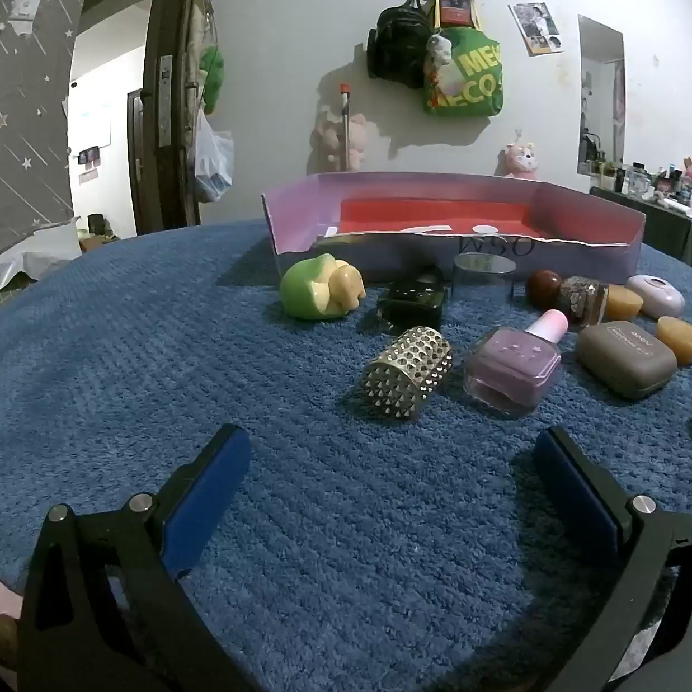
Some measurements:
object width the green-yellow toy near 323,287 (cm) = 4.7
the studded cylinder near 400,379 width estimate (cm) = 2.4
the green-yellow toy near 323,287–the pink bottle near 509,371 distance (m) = 0.107
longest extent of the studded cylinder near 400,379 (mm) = 39
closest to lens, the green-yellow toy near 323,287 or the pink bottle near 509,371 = pink bottle
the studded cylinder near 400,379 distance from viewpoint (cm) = 12.1
